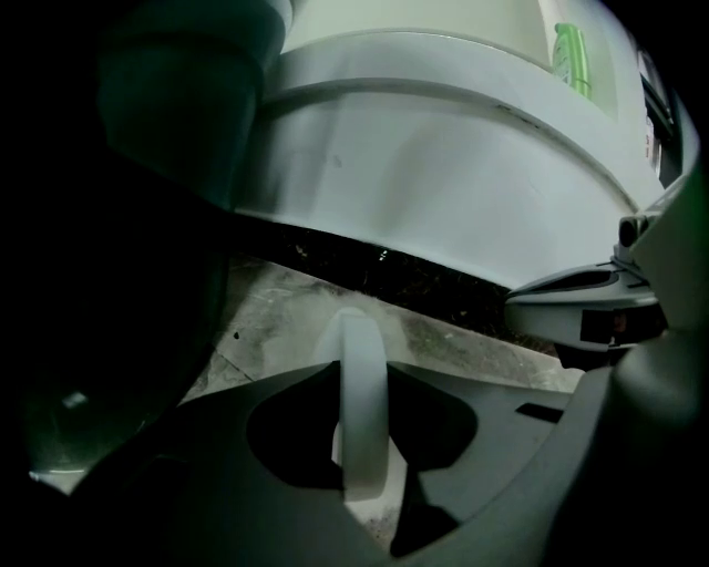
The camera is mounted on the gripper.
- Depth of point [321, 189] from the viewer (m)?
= 0.255
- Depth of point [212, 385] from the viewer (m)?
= 0.127
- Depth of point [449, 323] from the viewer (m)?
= 0.264
